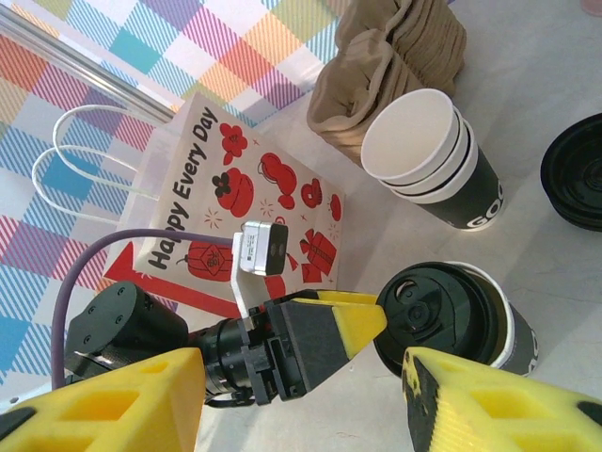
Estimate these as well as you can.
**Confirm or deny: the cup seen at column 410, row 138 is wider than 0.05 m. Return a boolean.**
true

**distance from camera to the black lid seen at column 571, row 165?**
0.308 m

